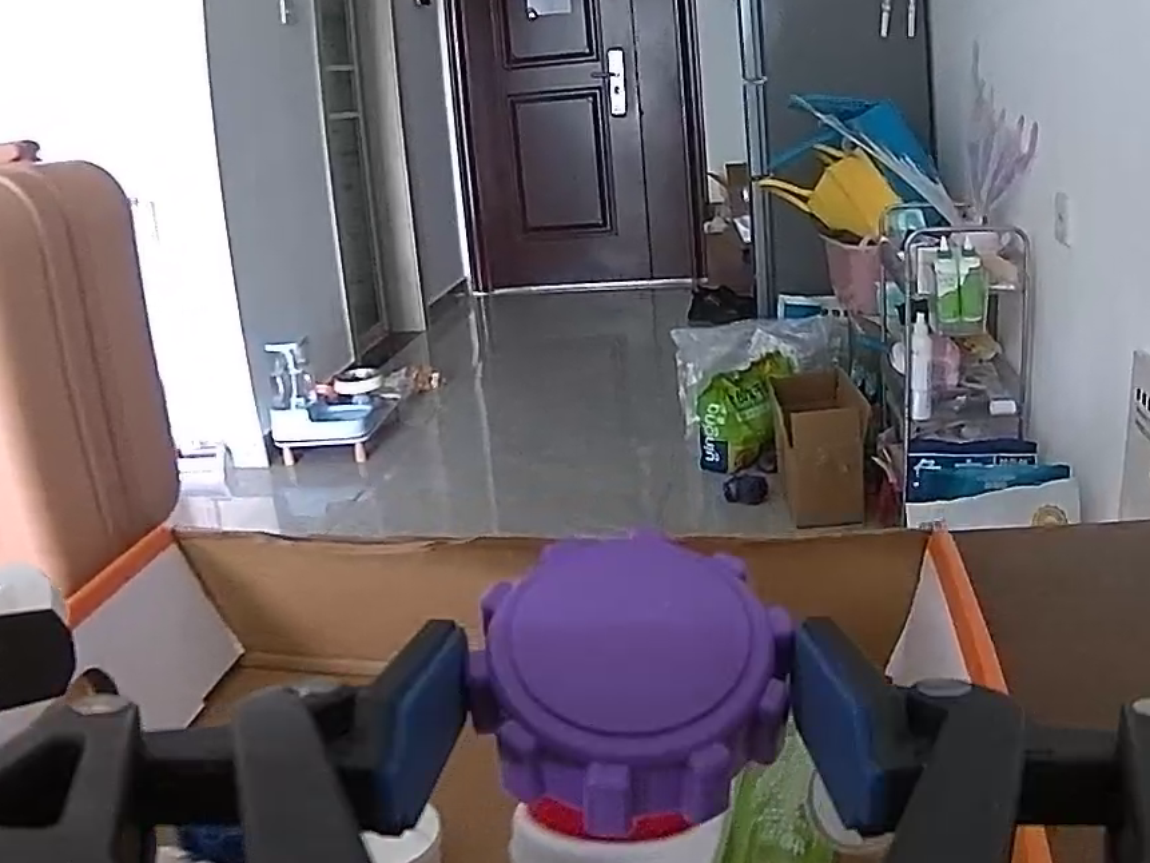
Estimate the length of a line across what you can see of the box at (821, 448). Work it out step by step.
Real span ~ 18.9 cm
Endpoints: (778, 451), (863, 446)
Span in the image = sqrt((863 - 778)**2 + (451 - 446)**2) = 85 px
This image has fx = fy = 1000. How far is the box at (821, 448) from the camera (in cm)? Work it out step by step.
Depth = focal length * real span / span in the image = 1000 * 18.9 / 85 = 222.4 cm
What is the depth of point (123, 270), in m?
0.485
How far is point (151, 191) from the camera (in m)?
2.555
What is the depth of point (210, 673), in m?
0.398
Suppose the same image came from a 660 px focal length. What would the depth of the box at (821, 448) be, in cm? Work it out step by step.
Depth = focal length * real span / span in the image = 660 * 18.9 / 85 = 146.8 cm
